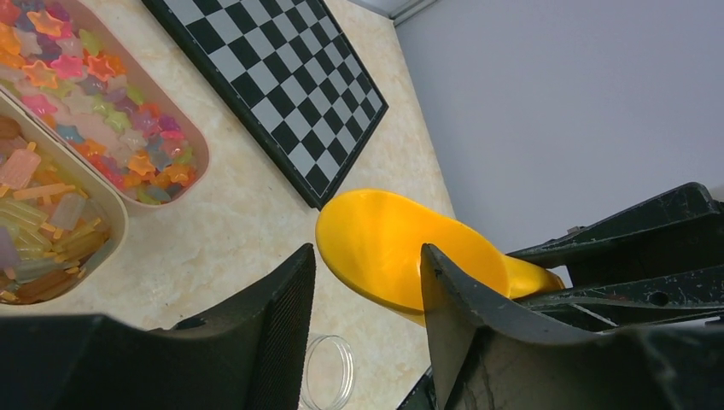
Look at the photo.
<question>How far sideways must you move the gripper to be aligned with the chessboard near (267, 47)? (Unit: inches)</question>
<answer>left 5.3</answer>
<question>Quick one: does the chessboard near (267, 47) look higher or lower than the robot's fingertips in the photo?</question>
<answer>higher</answer>
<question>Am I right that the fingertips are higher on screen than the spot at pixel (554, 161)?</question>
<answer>no</answer>
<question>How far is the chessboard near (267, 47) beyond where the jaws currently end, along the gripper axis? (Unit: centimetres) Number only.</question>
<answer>39.3</answer>
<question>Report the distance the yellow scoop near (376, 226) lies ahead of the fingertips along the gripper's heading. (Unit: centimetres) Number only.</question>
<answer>1.6</answer>
